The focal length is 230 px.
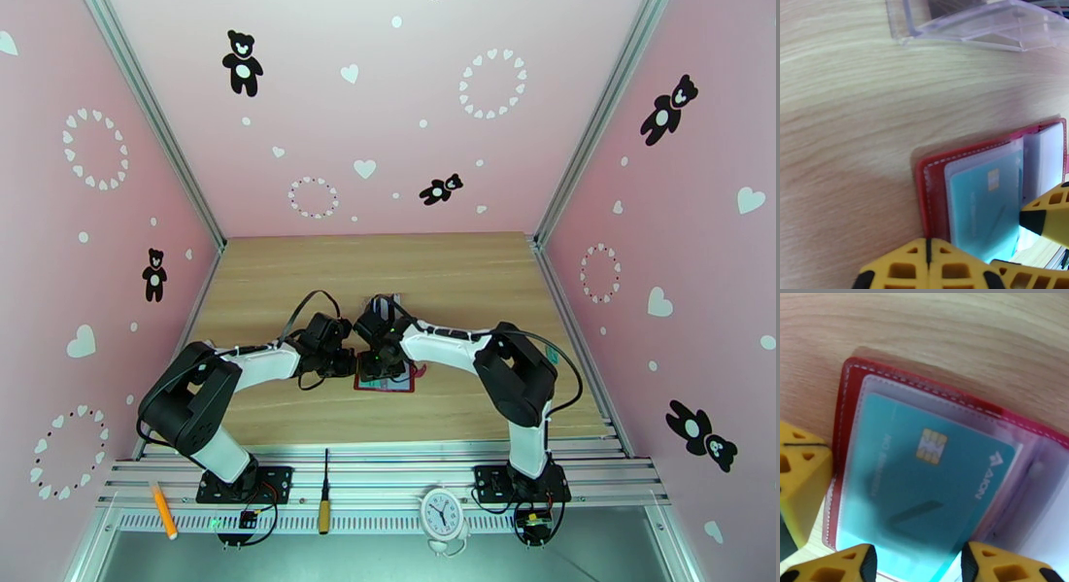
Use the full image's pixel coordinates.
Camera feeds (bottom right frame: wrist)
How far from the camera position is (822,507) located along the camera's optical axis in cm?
11.0

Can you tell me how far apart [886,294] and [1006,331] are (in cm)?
4.4

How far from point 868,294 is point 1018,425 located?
7.1cm

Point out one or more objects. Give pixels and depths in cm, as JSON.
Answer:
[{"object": "teal card", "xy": [924, 485], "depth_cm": 8.3}, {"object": "holder", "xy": [847, 391], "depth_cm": 8.3}]

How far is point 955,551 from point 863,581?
0.135ft

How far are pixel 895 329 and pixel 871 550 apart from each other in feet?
0.273

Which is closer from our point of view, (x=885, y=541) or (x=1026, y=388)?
(x=1026, y=388)

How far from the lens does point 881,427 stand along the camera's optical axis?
80 millimetres

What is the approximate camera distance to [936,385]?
77 millimetres

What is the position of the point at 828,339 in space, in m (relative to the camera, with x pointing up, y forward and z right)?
(0.039, 0.081, -0.038)

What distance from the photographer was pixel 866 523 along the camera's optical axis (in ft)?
0.313

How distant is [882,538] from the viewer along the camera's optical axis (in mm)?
96

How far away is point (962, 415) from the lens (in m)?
0.073

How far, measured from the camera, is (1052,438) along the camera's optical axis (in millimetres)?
73

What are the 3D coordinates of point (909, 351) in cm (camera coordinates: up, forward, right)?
(3.0, 7.7, -0.5)

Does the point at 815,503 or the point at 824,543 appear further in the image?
the point at 824,543

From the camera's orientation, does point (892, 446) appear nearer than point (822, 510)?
Yes

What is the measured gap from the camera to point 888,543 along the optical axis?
0.315 feet
